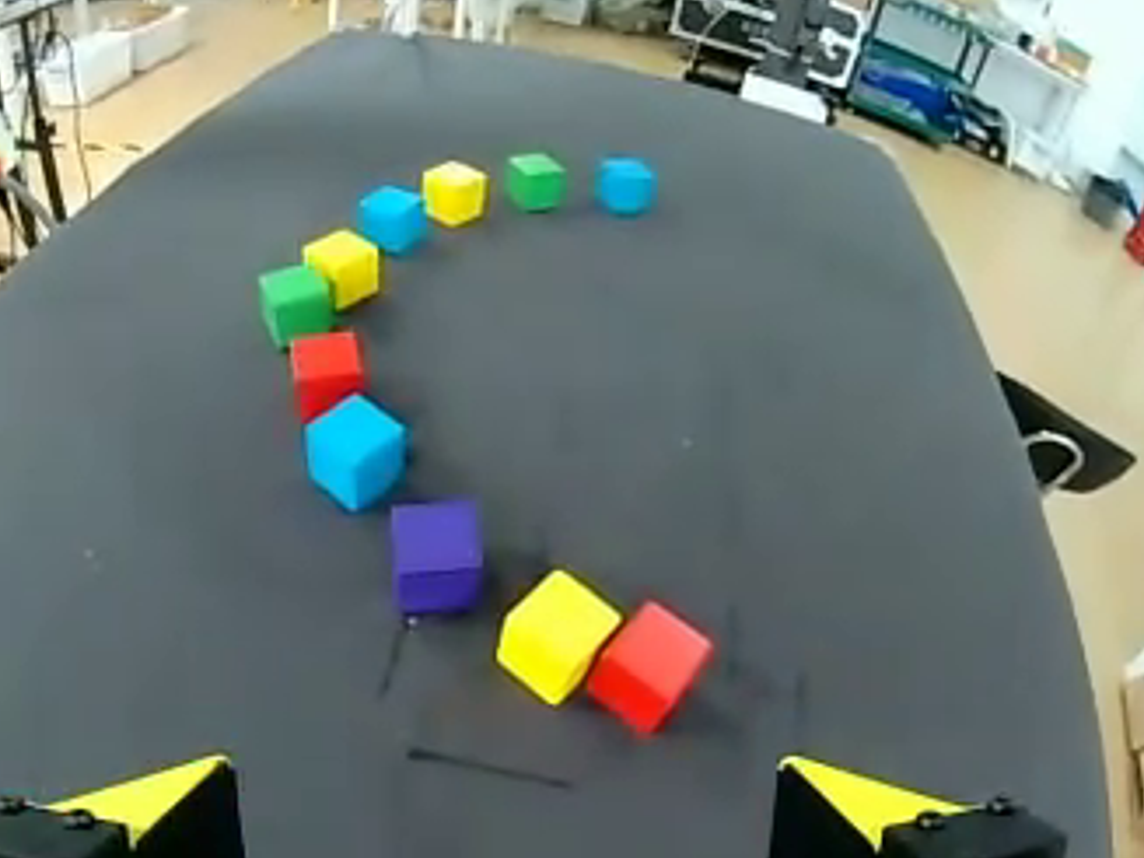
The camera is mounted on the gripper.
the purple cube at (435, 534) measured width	3.2cm
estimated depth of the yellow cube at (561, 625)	25.0cm
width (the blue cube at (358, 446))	4.3cm
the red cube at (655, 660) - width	3.0cm
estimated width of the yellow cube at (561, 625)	3.1cm
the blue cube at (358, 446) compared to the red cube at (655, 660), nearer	The red cube
